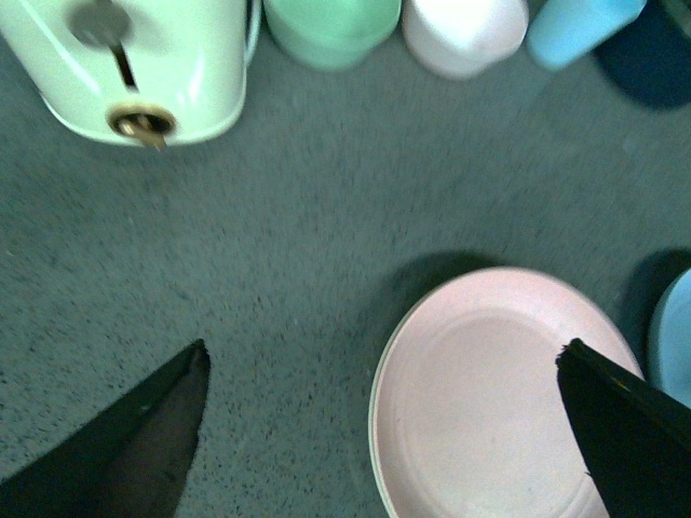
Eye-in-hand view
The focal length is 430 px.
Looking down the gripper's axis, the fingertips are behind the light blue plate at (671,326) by 23.1 cm.
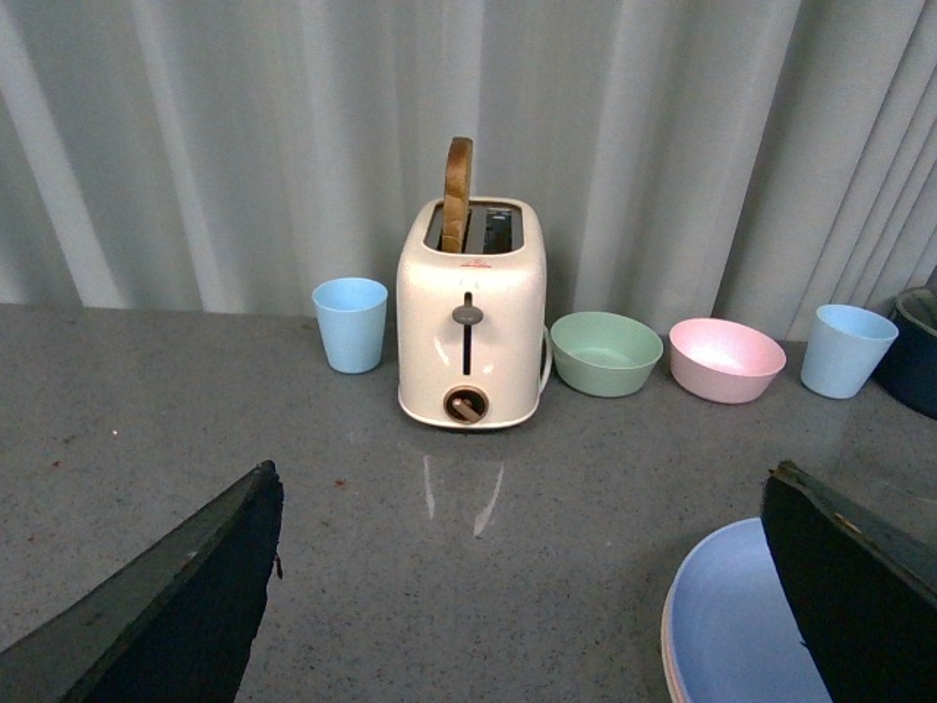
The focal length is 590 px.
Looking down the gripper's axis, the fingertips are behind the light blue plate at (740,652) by 14.8 cm.
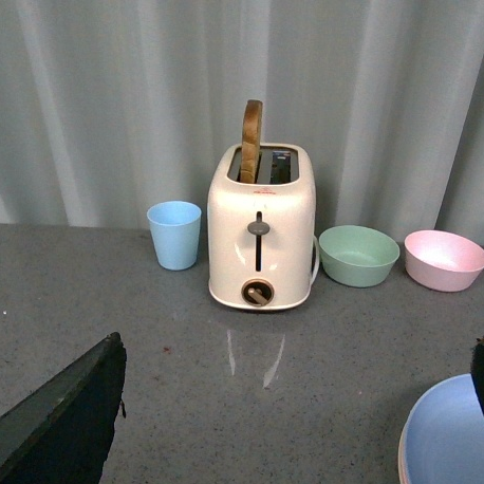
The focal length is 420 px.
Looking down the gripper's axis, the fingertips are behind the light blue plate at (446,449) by 16.8 cm.
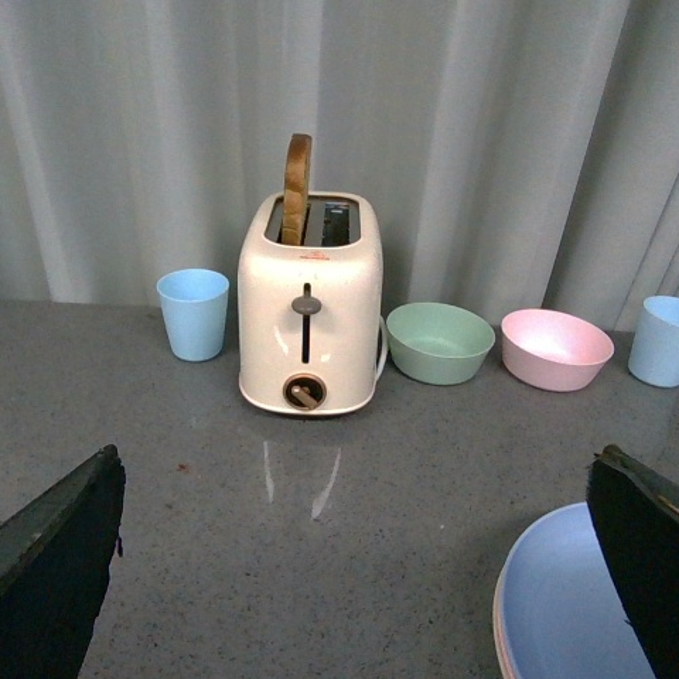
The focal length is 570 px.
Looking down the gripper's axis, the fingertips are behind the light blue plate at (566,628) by 14.9 cm.
